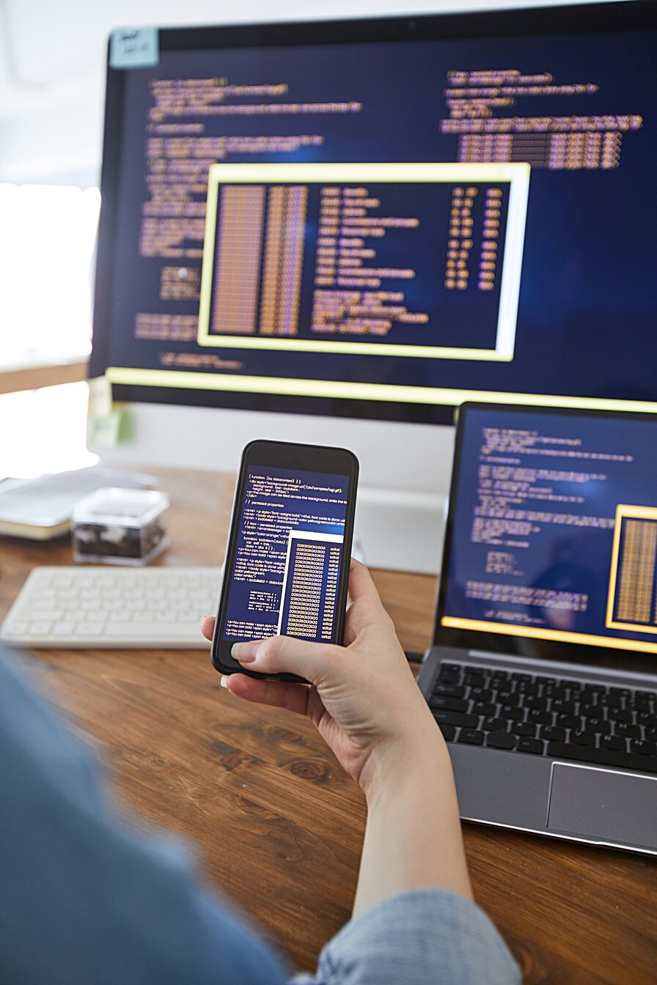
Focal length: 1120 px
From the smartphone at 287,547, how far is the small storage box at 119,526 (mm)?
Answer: 299 millimeters
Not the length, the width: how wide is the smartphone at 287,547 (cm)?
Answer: 6.8 centimeters
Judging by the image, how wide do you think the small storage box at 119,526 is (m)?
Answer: 0.074 meters
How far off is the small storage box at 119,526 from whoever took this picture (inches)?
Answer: 35.3 inches
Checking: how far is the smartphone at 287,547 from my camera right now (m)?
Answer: 0.634 meters
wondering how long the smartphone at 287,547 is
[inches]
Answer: 5.3 inches
